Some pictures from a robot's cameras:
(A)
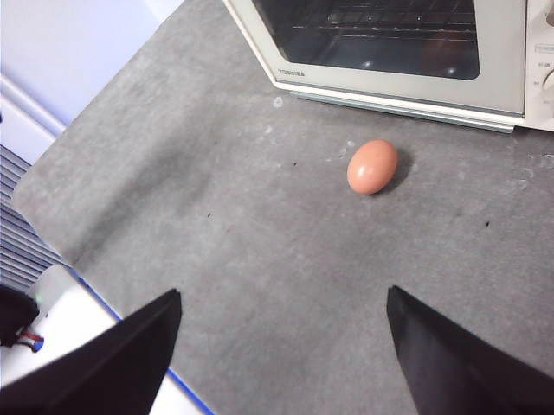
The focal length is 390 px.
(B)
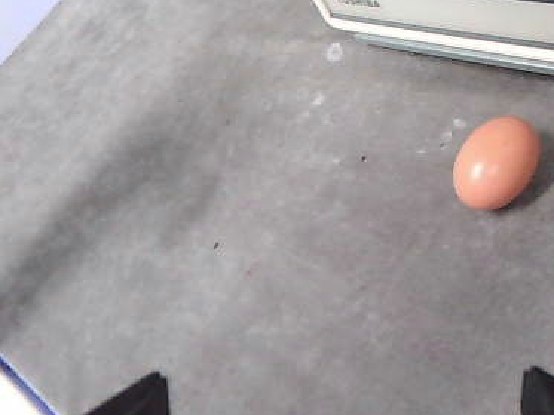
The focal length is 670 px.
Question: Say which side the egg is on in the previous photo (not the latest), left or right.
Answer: Right

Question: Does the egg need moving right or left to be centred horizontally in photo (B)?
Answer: Left

